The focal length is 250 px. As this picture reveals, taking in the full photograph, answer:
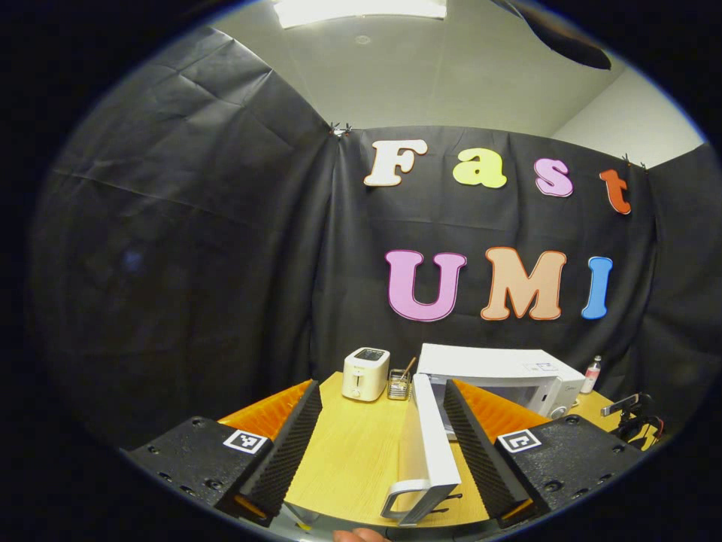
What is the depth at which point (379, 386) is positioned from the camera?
678mm

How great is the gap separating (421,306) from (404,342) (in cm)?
16.9

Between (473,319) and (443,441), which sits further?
(473,319)

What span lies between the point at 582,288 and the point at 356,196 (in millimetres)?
1044

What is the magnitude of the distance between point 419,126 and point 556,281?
1015 millimetres

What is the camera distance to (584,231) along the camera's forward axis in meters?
0.643

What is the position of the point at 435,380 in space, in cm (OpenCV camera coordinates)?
(14.7, 25.2, 42.4)

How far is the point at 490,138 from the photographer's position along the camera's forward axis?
0.847 metres

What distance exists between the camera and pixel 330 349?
936 mm

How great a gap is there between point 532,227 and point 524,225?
0.033 meters

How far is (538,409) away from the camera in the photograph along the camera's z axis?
0.348m

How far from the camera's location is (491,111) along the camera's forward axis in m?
1.232

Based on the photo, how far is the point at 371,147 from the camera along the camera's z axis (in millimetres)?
1026

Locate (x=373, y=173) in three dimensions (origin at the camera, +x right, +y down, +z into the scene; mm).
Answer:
(48, -497, 1001)

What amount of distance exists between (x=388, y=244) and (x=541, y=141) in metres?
0.981

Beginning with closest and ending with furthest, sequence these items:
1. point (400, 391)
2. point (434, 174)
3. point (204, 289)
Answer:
1. point (204, 289)
2. point (400, 391)
3. point (434, 174)

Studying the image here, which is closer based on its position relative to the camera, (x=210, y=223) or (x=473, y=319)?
(x=210, y=223)

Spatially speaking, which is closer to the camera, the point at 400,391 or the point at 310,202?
the point at 400,391

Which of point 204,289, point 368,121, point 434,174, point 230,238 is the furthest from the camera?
point 368,121

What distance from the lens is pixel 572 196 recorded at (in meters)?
0.675

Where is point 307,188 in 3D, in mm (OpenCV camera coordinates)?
(-225, -387, 933)

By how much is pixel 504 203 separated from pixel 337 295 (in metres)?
0.789

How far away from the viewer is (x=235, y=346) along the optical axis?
612mm
